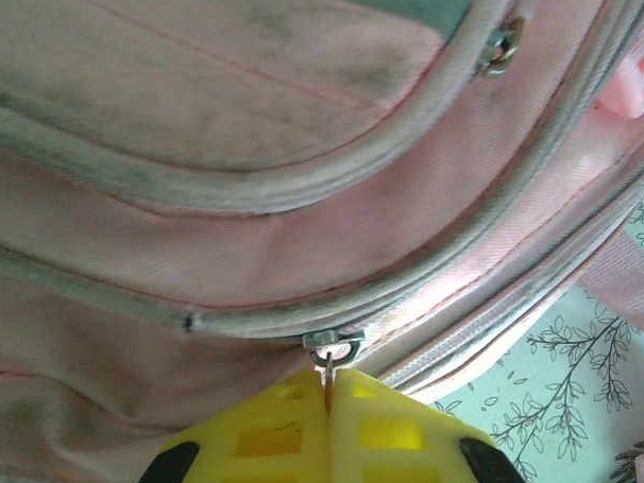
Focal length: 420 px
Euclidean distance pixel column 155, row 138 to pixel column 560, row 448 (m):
0.18
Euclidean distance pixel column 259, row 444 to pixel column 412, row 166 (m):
0.07
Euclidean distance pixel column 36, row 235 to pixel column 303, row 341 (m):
0.07
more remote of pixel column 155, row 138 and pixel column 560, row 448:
pixel column 560, row 448
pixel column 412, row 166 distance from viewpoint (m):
0.10
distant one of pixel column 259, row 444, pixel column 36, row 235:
pixel column 36, row 235
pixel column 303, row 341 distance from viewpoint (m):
0.11
